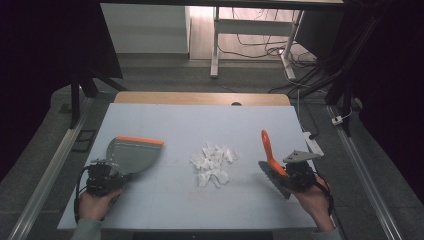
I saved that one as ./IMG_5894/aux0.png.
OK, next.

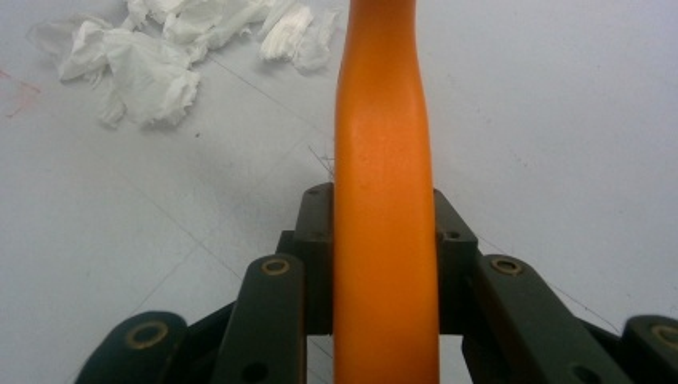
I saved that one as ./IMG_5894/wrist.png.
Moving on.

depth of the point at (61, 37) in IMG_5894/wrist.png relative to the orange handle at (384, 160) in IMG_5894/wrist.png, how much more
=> ~134 millimetres
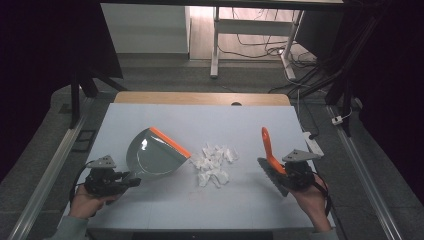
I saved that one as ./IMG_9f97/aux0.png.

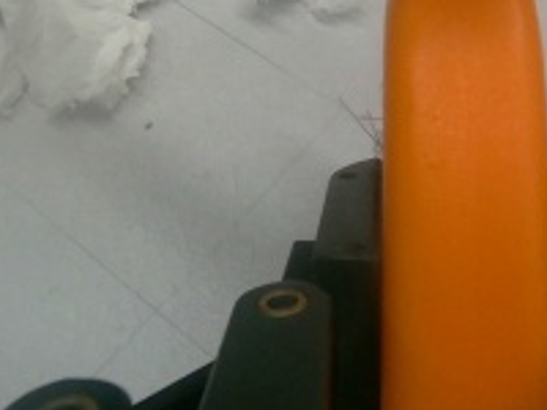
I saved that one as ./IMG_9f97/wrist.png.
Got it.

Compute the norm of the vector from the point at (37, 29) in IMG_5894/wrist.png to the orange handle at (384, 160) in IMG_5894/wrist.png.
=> ~250 millimetres
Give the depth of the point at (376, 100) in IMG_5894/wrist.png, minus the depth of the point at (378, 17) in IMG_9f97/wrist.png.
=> -145 millimetres
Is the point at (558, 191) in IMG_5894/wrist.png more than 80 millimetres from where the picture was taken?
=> Yes
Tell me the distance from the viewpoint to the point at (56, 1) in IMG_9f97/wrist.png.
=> ~216 millimetres
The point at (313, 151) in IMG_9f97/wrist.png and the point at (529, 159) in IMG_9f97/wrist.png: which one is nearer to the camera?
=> The point at (529, 159) in IMG_9f97/wrist.png
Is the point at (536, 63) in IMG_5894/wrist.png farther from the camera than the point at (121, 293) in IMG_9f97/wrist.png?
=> Yes
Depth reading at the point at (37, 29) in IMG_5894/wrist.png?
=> ~210 millimetres
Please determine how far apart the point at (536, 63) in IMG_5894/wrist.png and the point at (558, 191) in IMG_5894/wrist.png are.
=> ~98 millimetres
